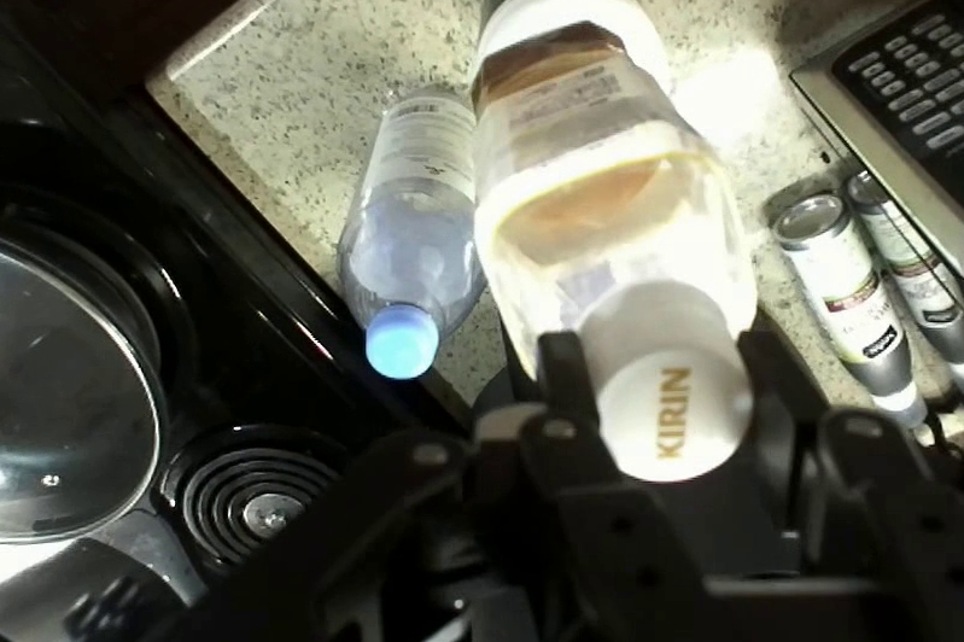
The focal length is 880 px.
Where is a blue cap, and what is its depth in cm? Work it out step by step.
Pixel: (401, 327)
Edge pixels: (402, 304), (402, 378)
Size in pixels = 378 - 304 = 74 px
True size ≈ 3.3 cm
Depth = focal length × true size / size in pixels = 880 × 3.3 / 74 = 39.2 cm
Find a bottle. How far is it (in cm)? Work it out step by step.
Pixel: (611, 240)
Edge pixels: (496, 299), (736, 213)
Size in pixels = √((736 - 496)² + (299 - 213)²) = 255 px
True size ≈ 5.7 cm
Depth = focal length × true size / size in pixels = 880 × 5.7 / 255 = 19.7 cm
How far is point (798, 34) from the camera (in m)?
0.574
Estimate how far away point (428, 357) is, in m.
0.399
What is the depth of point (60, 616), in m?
0.836
